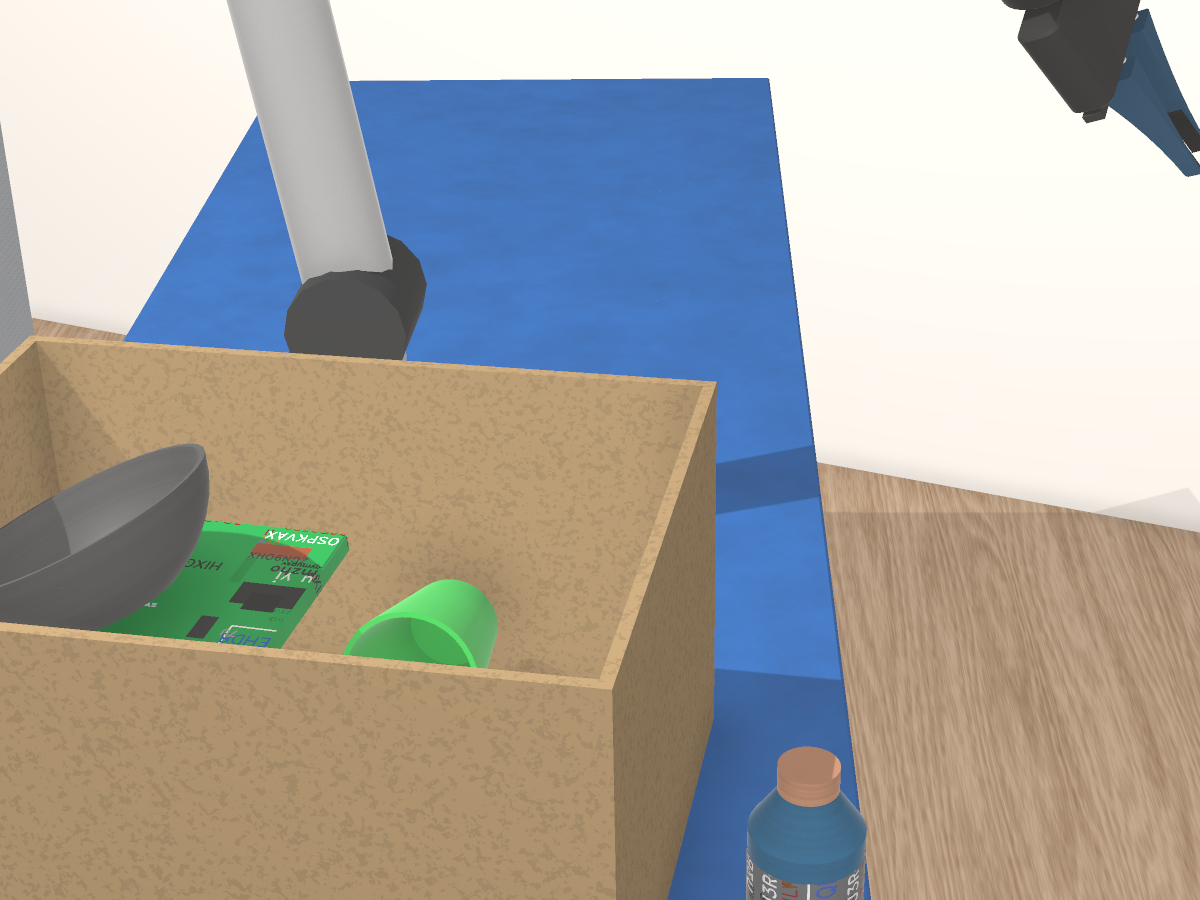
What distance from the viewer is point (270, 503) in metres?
1.189

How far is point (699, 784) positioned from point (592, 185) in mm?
985

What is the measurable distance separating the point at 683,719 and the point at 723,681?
0.171m

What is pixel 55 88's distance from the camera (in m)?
3.849

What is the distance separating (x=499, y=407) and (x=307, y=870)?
308mm

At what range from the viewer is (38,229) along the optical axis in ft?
13.191

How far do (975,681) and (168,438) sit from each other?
1.925 m

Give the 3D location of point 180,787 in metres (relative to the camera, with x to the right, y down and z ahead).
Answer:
(-0.188, 0.151, 0.913)

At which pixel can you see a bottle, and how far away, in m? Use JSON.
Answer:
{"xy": [806, 834], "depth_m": 0.956}

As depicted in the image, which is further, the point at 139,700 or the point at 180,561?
the point at 180,561

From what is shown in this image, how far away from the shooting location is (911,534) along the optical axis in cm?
328.2

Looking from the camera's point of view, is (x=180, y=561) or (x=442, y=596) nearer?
(x=180, y=561)

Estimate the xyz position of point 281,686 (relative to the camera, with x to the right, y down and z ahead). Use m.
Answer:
(-0.137, 0.102, 0.876)

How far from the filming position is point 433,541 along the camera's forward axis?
1179mm

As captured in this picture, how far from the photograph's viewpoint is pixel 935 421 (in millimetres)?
3382

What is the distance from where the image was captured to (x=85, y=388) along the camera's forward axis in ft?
3.863

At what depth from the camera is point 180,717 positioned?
0.895 metres
